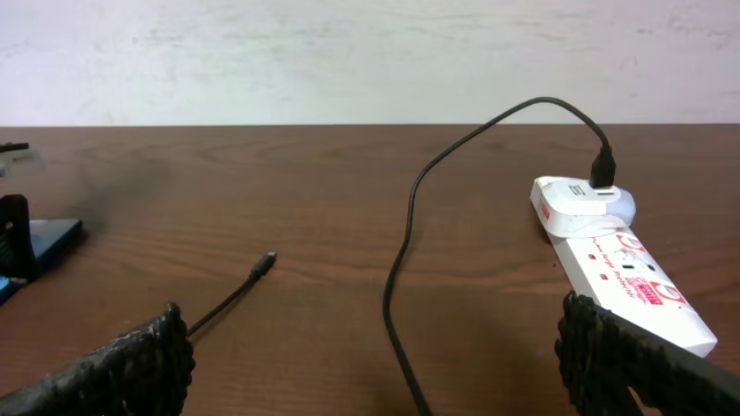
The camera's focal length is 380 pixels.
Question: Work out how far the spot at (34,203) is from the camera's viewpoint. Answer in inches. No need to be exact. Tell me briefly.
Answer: Estimated at 18 inches.

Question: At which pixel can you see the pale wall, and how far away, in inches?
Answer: (370,58), 22 inches

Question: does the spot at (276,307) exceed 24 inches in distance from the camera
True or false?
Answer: false

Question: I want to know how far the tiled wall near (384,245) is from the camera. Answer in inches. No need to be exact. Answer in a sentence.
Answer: I can't tell, because I don't see any tiled wall.

